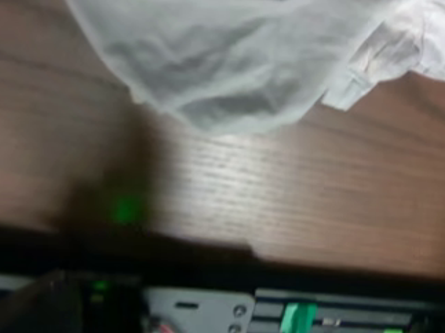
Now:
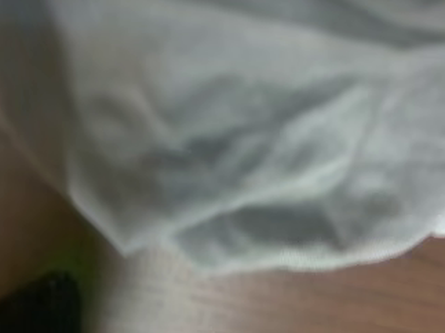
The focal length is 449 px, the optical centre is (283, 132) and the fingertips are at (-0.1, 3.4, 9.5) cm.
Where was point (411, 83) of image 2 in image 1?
[292, 17]
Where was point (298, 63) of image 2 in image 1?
[231, 15]
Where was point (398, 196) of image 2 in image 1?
[299, 79]
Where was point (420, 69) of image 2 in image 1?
[295, 9]
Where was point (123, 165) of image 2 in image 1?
[153, 71]
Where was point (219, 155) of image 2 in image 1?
[199, 64]
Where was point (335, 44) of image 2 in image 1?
[247, 2]
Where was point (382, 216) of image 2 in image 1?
[292, 91]
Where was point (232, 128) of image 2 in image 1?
[203, 51]
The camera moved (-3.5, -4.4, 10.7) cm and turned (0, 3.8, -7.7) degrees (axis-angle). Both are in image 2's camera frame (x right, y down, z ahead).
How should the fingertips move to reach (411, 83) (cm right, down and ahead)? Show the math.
In image 1: (292, 17)
Lens distortion: small
With the camera's turn undone = (292, 17) rotated by (0, -3.8, 7.7) degrees = (278, 17)
Parallax in x = 278 − 411 = -133 px
Pixels from centre = 278 − 283 = -5 px
Depth = (focal length × move right − pixels from centre × move ahead) / parallax = (449 × (-3.5) − (-5) × 10.7) / (-133) = (-1571.5 − (-53.5)) / (-133) = -1518 / (-133) = 11.4 cm
Right of the camera = (x − centre x) × depth / focal length = (411 − 283) × 11.4 / 449 = 3.2 cm
Down from the camera = (y − centre y) × depth / focal length = (83 − 132) × 11.4 / 449 = -1.2 cm
From the fingertips = (right, down, depth) − fingertips = (3.2, -1.2, 11.4) − (-0.1, 3.4, 9.5) = (3.3, -4.6, 1.9) cm
Between the fingers? no
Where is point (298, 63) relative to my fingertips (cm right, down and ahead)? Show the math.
In image 1: (231, 15)
Lens distortion: small
With the camera's turn undone = (231, 15) rotated by (0, -3.8, 7.7) degrees = (217, 6)
Parallax in x = 217 − 298 = -81 px
Pixels from centre = 217 − 283 = -66 px
Depth = (focal length × move right − pixels from centre × move ahead) / parallax = (449 × (-3.5) − (-66) × 10.7) / (-81) = (-1571.5 − (-706.2)) / (-81) = -865.3 / (-81) = 10.7 cm
Right of the camera = (x − centre x) × depth / focal length = (298 − 283) × 10.7 / 449 = 0.4 cm
Down from the camera = (y − centre y) × depth / focal length = (63 − 132) × 10.7 / 449 = -1.6 cm
From the fingertips = (right, down, depth) − fingertips = (0.4, -1.6, 10.7) − (-0.1, 3.4, 9.5) = (0.5, -5.0, 1.2) cm
Between the fingers? no
